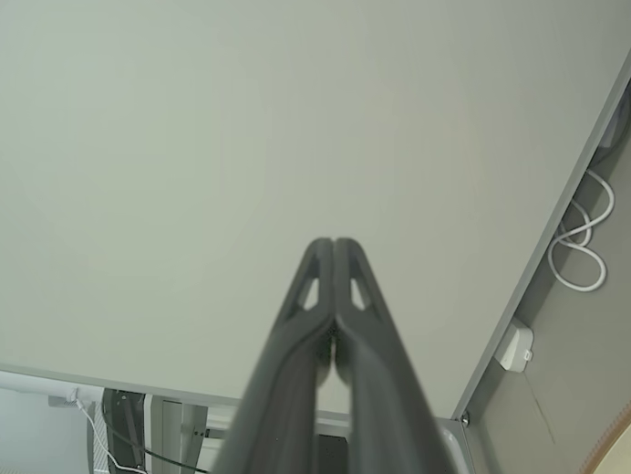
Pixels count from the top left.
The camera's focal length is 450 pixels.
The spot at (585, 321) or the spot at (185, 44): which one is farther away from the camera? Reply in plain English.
Looks like the spot at (585, 321).

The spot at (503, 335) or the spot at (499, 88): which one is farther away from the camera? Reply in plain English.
Looks like the spot at (503, 335).

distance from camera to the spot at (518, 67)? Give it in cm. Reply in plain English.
Its depth is about 61.6 cm.

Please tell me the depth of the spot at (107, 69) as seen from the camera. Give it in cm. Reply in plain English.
Its depth is about 63.0 cm.

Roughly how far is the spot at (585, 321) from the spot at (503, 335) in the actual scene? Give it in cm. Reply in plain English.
Around 20.4 cm, point to point.

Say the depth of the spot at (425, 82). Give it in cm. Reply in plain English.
I'd estimate 62.9 cm.

